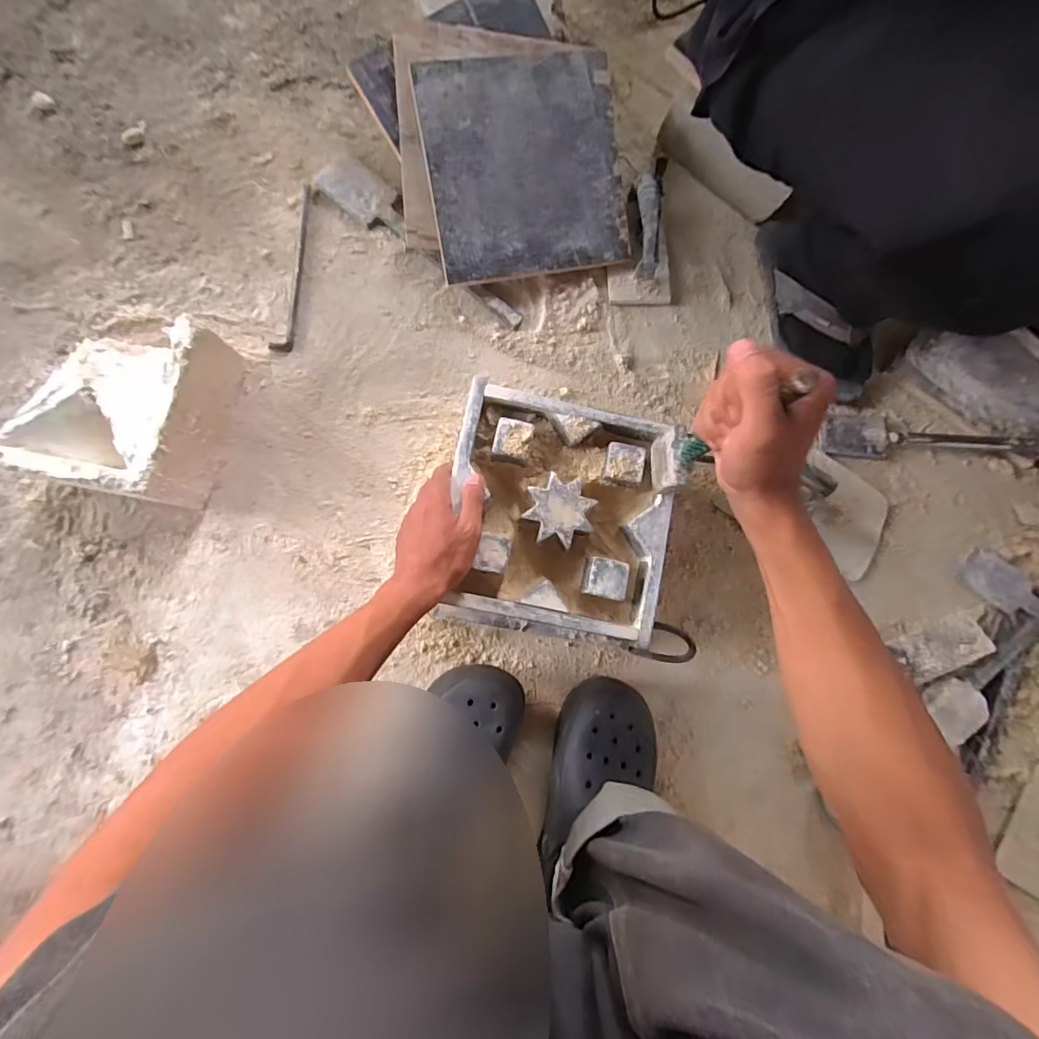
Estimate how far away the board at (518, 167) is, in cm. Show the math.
Endpoints: (508, 56), (534, 276)
Real span ~ 28.1 cm
Apparent span = sqrt((534 - 508)**2 + (276 - 56)**2) = 222 px
Focal length ~ 480 px
Distance = focal length * real span / apparent span = 480 * 28.1 / 222 = 60.8 cm
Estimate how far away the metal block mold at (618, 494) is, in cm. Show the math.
Endpoints: (475, 378), (689, 659)
Real span ~ 37.3 cm
Apparent span = sqrt((689 - 475)**2 + (659 - 378)**2) = 353 px
Distance = focal length * real span / apparent span = 480 * 37.3 / 353 = 50.7 cm
